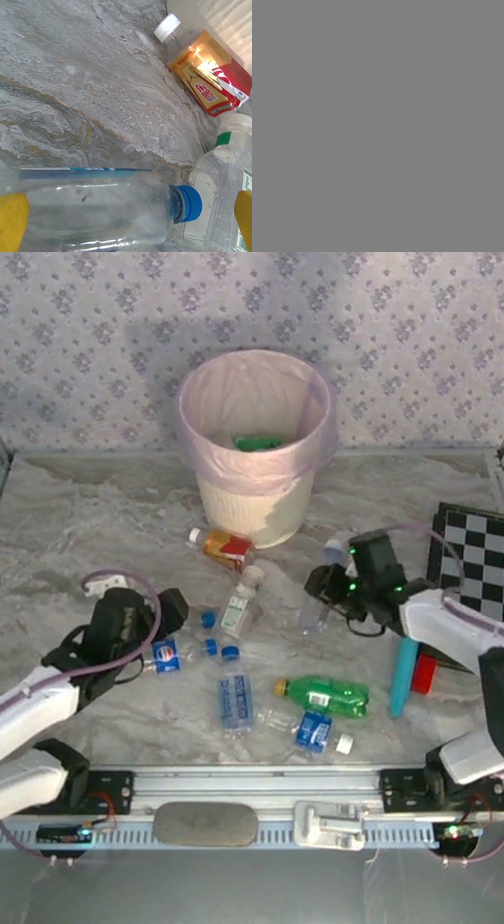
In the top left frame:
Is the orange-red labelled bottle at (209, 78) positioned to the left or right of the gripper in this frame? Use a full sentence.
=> To reach the orange-red labelled bottle at (209, 78), the hand has to go right.
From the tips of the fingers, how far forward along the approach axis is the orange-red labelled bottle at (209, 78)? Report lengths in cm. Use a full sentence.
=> Depth-wise, along the approach, the orange-red labelled bottle at (209, 78) lies in front of the fingers by 16.3 centimeters.
